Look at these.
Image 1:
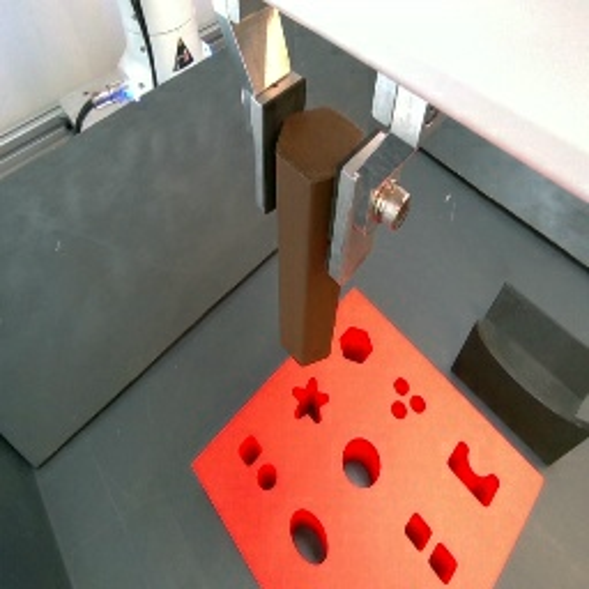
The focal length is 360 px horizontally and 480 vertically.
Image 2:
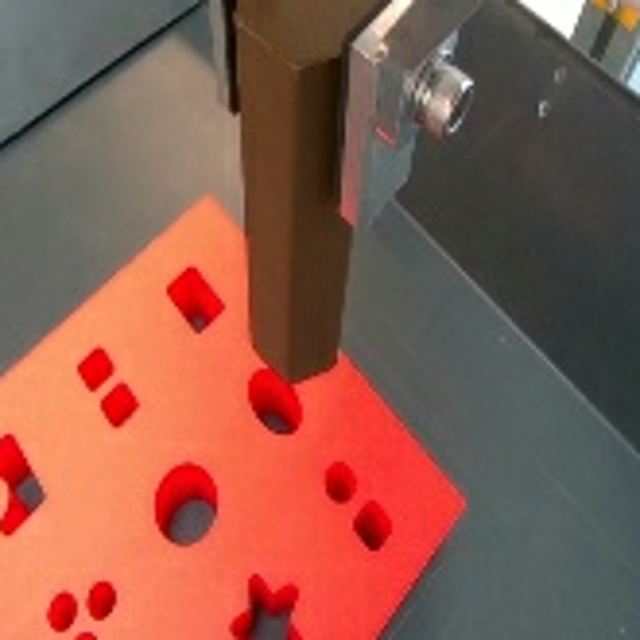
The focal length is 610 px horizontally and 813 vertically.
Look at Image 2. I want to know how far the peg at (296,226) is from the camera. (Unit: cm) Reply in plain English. Maybe 14.6 cm.
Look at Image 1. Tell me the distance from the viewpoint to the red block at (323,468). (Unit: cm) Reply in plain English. Roughly 32.9 cm.
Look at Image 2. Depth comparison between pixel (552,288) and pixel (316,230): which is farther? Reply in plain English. Pixel (552,288) is the more distant one.
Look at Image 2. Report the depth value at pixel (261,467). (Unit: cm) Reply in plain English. Around 35.0 cm.
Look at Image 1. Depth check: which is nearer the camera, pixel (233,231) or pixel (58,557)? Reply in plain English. Should be pixel (58,557).
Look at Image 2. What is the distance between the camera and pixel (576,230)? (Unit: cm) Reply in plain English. 39.7 cm from the camera.
